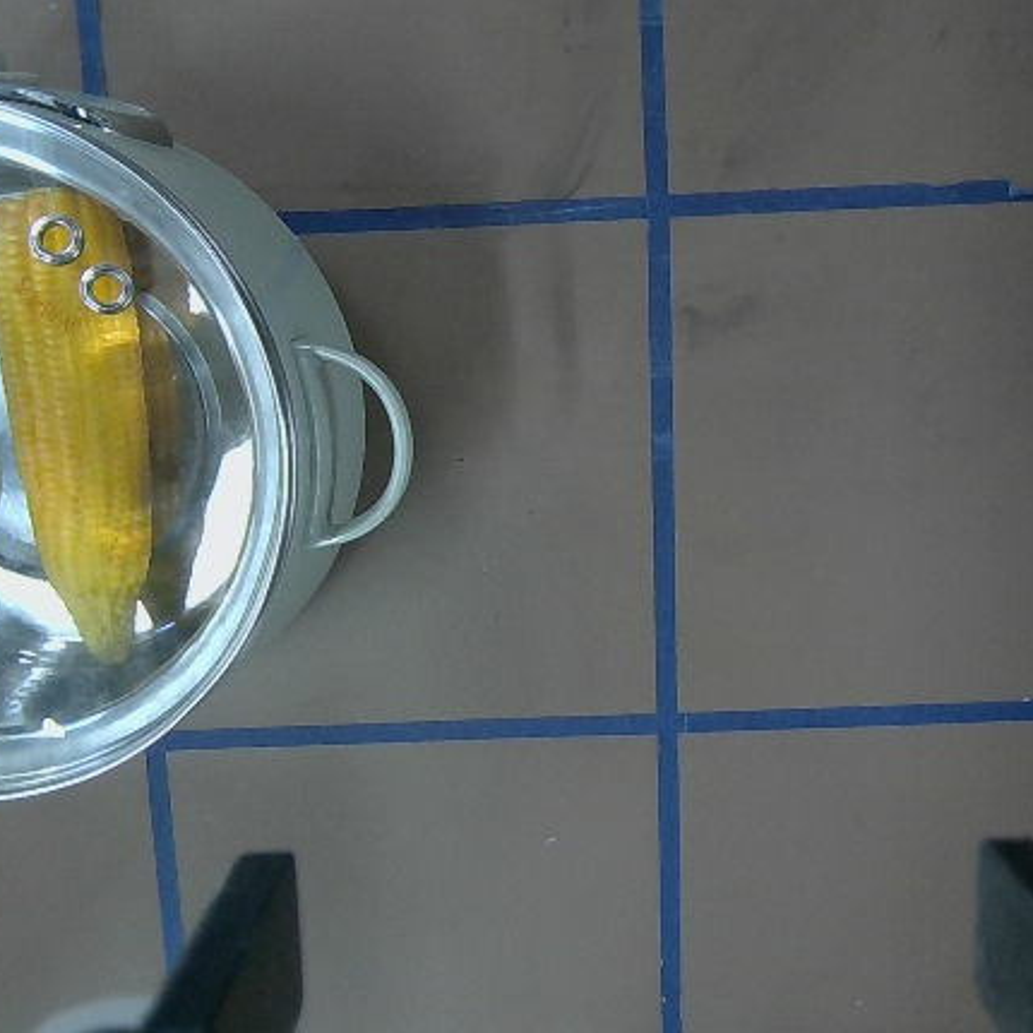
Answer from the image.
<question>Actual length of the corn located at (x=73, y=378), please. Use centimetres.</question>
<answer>About 17.7 centimetres</answer>
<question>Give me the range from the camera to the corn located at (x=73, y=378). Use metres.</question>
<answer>About 0.408 metres</answer>
